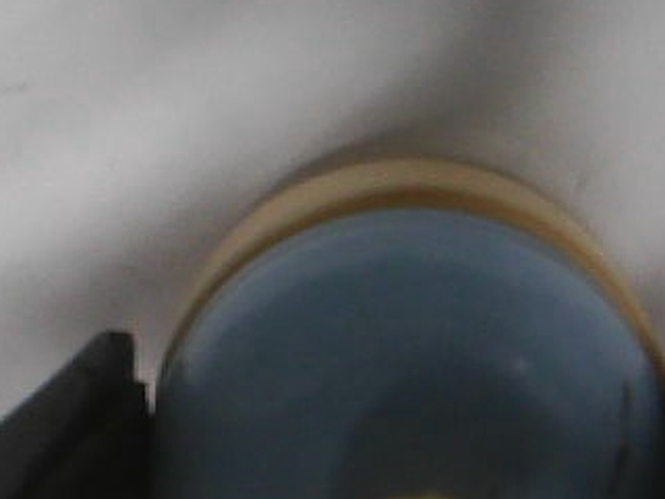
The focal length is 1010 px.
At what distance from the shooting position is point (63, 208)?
143mm

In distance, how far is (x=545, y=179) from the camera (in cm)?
13.8

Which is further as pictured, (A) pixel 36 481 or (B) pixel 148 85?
(B) pixel 148 85

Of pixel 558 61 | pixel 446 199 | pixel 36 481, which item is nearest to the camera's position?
pixel 36 481

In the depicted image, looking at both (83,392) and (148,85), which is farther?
(148,85)

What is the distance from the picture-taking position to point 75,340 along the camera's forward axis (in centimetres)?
14.6

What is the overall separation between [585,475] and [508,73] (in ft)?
0.195

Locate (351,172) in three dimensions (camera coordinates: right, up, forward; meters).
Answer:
(0.002, 0.009, 0.123)

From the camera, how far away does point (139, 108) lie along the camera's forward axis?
140mm

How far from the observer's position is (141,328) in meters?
0.145

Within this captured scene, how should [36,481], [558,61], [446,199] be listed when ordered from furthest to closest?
[558,61], [446,199], [36,481]

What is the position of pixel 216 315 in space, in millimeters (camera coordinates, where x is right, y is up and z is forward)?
(-12, -7, 108)

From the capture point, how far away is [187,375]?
106 millimetres

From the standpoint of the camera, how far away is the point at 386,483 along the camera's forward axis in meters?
0.095

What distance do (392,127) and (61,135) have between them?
45 millimetres

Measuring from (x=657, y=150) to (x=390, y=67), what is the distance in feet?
0.127

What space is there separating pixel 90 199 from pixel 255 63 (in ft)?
0.097

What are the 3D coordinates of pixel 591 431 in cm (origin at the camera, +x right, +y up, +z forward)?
(2.5, -1.8, 9.9)

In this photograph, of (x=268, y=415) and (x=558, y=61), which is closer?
(x=268, y=415)

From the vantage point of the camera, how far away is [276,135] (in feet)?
0.457

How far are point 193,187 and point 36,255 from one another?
0.077 feet

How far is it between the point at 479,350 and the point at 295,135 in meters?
0.052

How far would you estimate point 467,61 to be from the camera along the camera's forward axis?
13.6 centimetres
